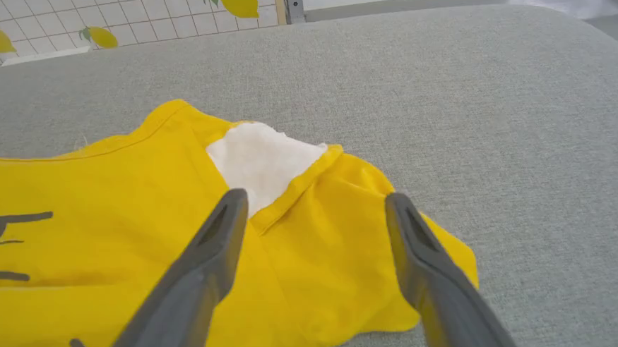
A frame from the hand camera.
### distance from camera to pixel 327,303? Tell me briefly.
14.8 centimetres or so.

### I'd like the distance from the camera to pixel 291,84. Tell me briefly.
Roughly 26.2 centimetres.

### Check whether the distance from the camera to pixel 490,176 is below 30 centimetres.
yes

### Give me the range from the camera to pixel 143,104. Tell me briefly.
Maybe 25.8 centimetres.

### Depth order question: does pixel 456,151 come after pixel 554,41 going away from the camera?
no

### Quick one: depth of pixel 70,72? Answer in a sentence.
That's 30.7 centimetres.

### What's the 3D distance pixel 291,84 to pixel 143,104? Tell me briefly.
Estimated: 11.3 centimetres.

